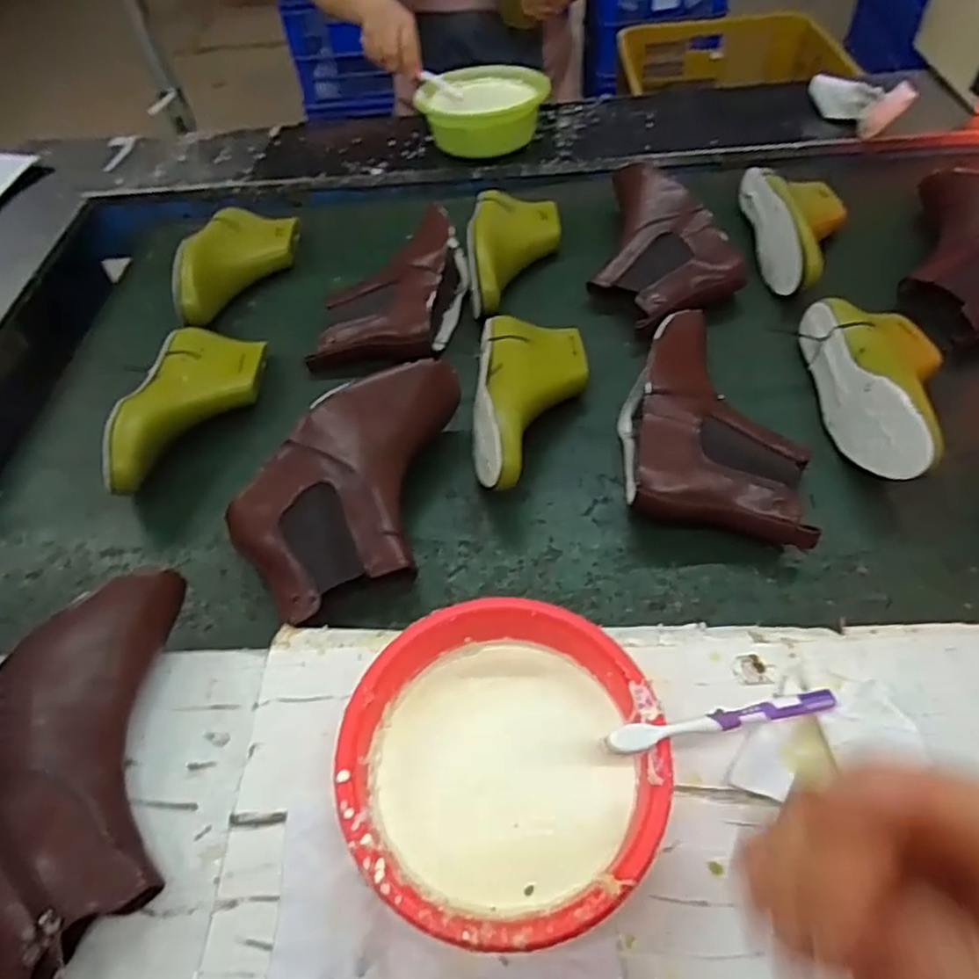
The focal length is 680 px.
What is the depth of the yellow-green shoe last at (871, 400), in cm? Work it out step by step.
Edge pixels: (877, 312), (878, 477)
True span across the line of sight ~ 15.6 cm
Span in the image = sqrt((878 - 877)**2 + (477 - 312)**2) = 165 px
Depth = focal length * true span / span in the image = 680 * 15.6 / 165 = 64.3 cm
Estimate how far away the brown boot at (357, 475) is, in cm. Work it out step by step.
Edge pixels: (225, 520), (460, 400)
True span across the line of sight ~ 23.7 cm
Span in the image = sqrt((460 - 225)**2 + (520 - 400)**2) = 264 px
Depth = focal length * true span / span in the image = 680 * 23.7 / 264 = 61.0 cm
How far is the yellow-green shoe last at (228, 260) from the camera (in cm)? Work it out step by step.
Edge pixels: (173, 304), (296, 218)
True span across the line of sight ~ 19.4 cm
Span in the image = sqrt((296 - 173)**2 + (304 - 218)**2) = 150 px
Depth = focal length * true span / span in the image = 680 * 19.4 / 150 = 87.9 cm
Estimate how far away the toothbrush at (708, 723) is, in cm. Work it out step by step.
Edge pixels: (606, 743), (836, 701)
True span across the line of sight ~ 14.4 cm
Span in the image = sqrt((836 - 606)**2 + (743 - 701)**2) = 234 px
Depth = focal length * true span / span in the image = 680 * 14.4 / 234 = 41.8 cm
